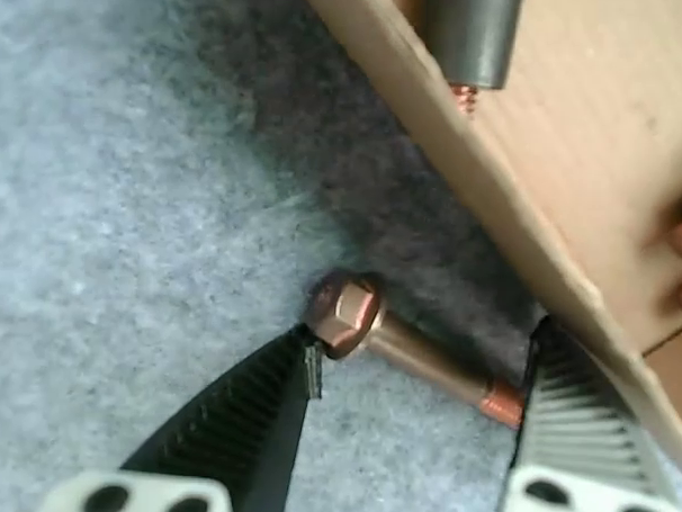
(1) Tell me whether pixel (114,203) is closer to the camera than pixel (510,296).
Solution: Yes
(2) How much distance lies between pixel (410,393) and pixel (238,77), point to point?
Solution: About 3.5 in
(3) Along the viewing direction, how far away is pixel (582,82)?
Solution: About 4.4 in
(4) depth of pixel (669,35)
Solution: About 4.4 in
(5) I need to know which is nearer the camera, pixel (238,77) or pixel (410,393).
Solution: Pixel (238,77)
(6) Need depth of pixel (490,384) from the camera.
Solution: About 5.1 in
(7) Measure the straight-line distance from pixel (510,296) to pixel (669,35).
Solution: About 2.7 in
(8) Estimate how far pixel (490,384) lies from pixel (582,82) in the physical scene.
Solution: About 2.9 in
